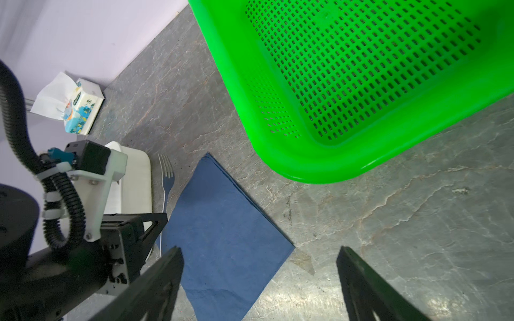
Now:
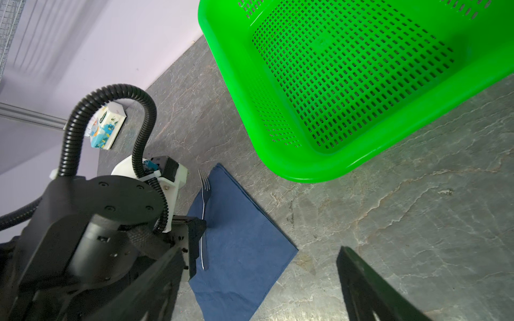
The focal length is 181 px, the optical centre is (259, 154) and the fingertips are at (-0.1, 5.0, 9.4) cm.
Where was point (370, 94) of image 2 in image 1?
[380, 78]
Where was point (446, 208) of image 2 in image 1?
[460, 208]
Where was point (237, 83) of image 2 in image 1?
[228, 62]
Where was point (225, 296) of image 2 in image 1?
[217, 294]
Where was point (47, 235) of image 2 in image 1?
out of view
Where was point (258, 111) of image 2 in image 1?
[254, 95]
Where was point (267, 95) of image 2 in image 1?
[262, 77]
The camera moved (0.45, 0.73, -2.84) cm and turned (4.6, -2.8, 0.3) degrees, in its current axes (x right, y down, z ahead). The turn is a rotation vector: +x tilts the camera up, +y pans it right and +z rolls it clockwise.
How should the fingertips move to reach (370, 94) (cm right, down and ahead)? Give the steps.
Same point in image 1: (380, 78)
Lens distortion: small
Without the rotation = (380, 78) rotated by (-4.6, 2.8, -0.3) degrees = (389, 92)
Shift in x = 389 - 370 = 19 px
Pixels from centre = 389 - 259 = 130 px
Depth = (focal length * move right - pixels from centre * move ahead) / shift = (181 * 0.45 - 130 * (-2.84)) / 19 = (81.45 - (-369.2)) / 19 = 450.65 / 19 = 23.7 cm
Right of the camera: about 14.5 cm
Down from the camera: about -7.3 cm
From the fingertips = (right, down, depth) - fingertips = (14.5, -7.3, 23.7) - (-0.1, 5.0, 9.4) = (14.6, -12.3, 14.3) cm
Between the fingers? no
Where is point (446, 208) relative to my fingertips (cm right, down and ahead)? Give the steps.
Same point in image 1: (460, 208)
Lens distortion: small
Without the rotation = (460, 208) rotated by (-4.6, 2.8, -0.3) degrees = (488, 227)
Shift in x = 488 - 446 = 42 px
Pixels from centre = 488 - 259 = 229 px
Depth = (focal length * move right - pixels from centre * move ahead) / shift = (181 * 0.45 - 229 * (-2.84)) / 42 = (81.45 - (-650.36)) / 42 = 731.81 / 42 = 17.4 cm
Right of the camera: about 18.0 cm
Down from the camera: about 4.9 cm
From the fingertips = (right, down, depth) - fingertips = (18.0, 4.9, 17.4) - (-0.1, 5.0, 9.4) = (18.1, -0.1, 8.0) cm
Between the fingers? no
